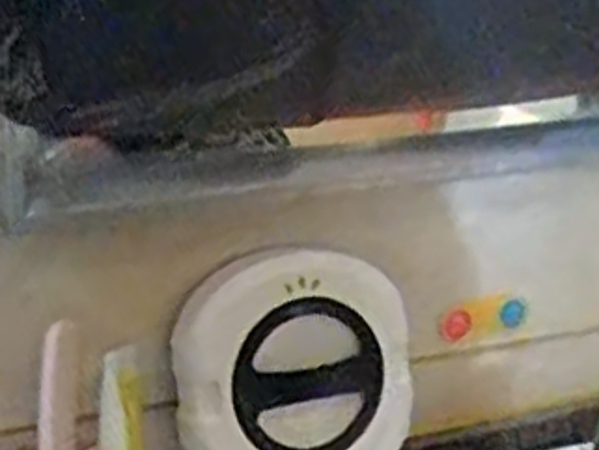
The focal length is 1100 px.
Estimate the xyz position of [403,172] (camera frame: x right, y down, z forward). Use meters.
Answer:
(0.070, -0.036, 0.773)

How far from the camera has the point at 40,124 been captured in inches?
24.47

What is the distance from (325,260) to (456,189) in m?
0.13

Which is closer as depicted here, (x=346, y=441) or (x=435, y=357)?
(x=346, y=441)

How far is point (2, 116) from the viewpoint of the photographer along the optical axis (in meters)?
0.60

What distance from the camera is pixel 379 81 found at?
29.68 inches

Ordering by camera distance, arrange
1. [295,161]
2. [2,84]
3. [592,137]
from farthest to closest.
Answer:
[592,137]
[295,161]
[2,84]

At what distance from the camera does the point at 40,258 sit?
0.64 m

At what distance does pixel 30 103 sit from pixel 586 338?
1.688 feet

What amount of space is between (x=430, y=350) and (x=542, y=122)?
185 millimetres

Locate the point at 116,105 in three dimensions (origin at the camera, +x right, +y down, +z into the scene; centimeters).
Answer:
(-10.8, -7.1, 64.8)

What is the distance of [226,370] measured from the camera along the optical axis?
2.365 feet

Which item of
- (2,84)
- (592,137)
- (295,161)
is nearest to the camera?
(2,84)

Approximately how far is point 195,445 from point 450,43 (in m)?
0.32

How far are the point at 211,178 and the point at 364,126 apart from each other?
0.12 metres

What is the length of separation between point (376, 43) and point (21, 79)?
254 millimetres

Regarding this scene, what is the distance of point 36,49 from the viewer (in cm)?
60.5

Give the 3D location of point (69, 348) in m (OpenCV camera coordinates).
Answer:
(-0.140, 0.076, 0.668)

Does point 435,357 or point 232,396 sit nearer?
point 232,396

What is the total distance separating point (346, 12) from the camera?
0.73 meters

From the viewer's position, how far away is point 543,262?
88.6 cm

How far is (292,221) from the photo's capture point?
0.74 m

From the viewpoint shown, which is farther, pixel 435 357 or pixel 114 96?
pixel 435 357
